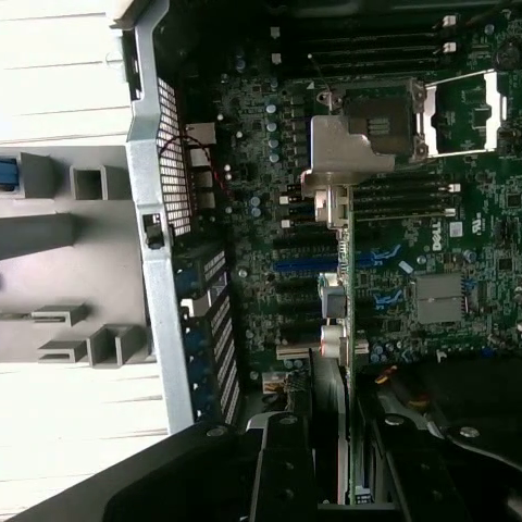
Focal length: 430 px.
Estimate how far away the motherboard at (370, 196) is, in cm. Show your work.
True size ≈ 30.0 cm
Edge pixels: (357, 24), (383, 362)
Size in pixels = √((383 - 357)² + (362 - 24)²) = 339 px
Distance = focal length · true size / size in pixels = 430 · 30.0 / 339 = 38.1 cm
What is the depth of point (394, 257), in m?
0.395
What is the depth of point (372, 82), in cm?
36.7
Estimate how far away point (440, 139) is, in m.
0.377
